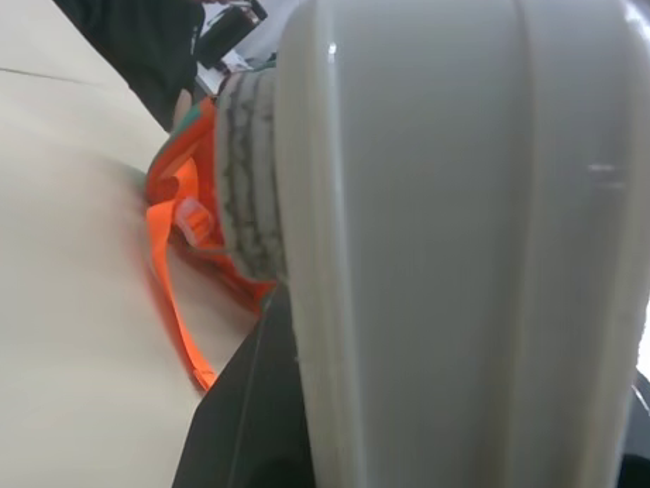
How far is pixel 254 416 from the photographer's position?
62 millimetres

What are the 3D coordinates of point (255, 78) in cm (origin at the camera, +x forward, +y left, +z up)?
(6.6, 0.8, 1.9)

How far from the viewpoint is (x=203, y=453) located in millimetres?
60

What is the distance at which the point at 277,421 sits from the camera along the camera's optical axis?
6.2 centimetres

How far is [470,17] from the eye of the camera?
0.055 metres

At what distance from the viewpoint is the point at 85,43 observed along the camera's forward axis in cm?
61.0

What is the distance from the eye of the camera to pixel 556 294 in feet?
0.186

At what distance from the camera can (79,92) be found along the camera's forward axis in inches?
20.30

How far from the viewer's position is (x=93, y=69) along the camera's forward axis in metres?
0.580

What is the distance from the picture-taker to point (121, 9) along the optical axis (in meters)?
0.933
